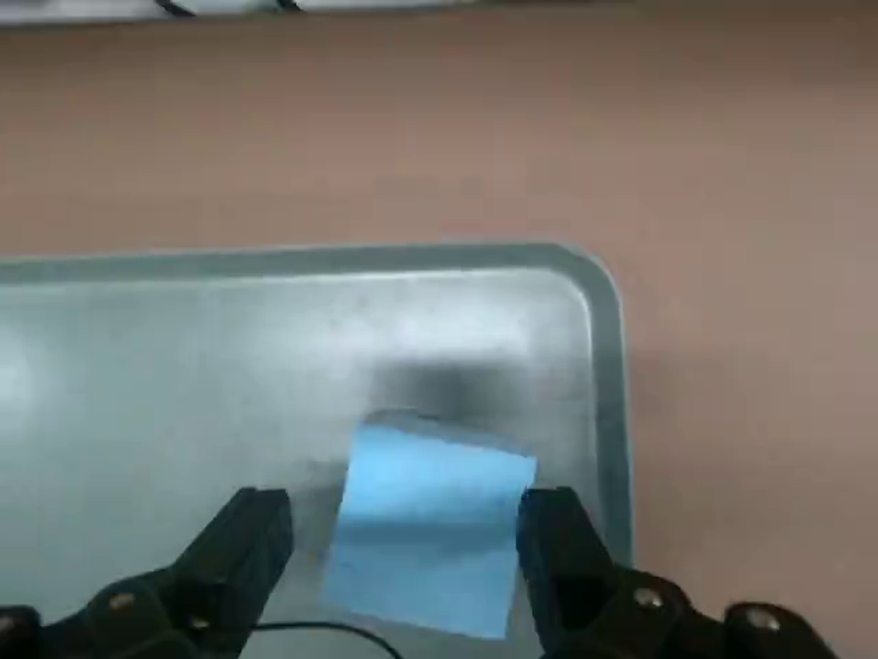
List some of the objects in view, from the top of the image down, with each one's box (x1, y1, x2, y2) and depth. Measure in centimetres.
1. silver metal tray: [0, 244, 632, 659]; 24.1 cm
2. blue sticky note pad: [322, 424, 536, 638]; 17.4 cm

